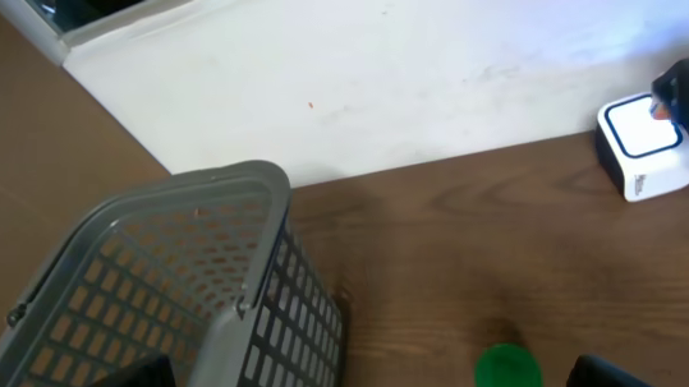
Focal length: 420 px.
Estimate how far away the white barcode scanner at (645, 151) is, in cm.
56.4
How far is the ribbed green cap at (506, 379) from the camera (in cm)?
40.1
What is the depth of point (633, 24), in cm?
52.8
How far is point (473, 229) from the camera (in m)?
0.628
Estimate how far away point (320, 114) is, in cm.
69.1
